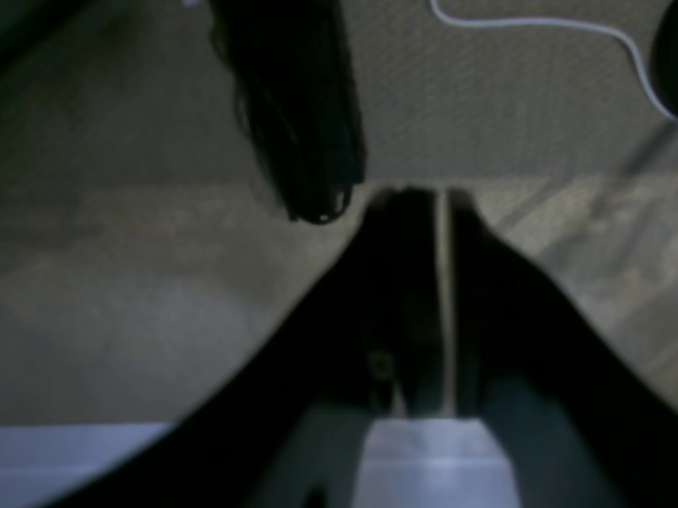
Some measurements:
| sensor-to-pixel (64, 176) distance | 68.2 centimeters |
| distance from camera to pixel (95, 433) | 110.3 centimeters |
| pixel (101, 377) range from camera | 94.4 centimeters |
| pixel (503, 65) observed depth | 52.8 centimeters |
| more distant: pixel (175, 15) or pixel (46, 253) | pixel (46, 253) |
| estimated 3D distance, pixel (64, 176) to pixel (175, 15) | 24.8 centimeters |
